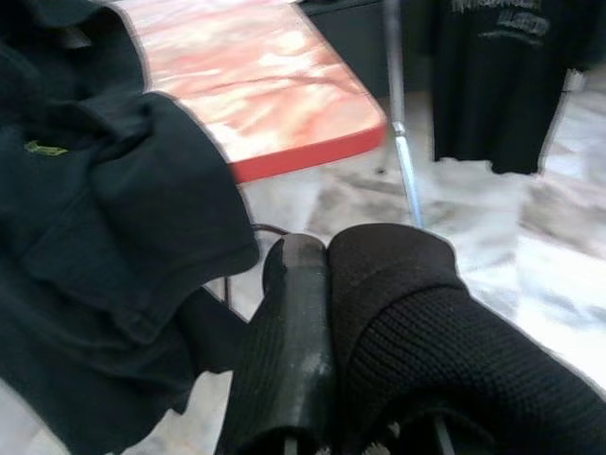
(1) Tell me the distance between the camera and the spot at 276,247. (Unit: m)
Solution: 0.104
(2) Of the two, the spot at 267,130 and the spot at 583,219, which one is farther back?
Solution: spot at 583,219
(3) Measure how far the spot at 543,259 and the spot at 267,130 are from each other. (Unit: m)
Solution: 1.014
